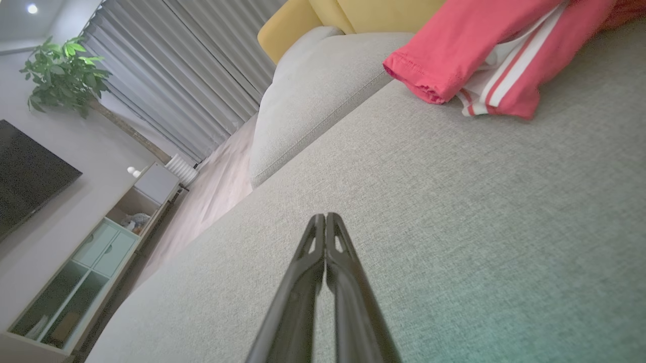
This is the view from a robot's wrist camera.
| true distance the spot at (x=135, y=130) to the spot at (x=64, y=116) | 0.64 m |
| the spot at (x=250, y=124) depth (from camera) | 3.22 m |
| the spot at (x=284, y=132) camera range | 0.62 m |
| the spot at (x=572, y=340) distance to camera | 0.09 m |
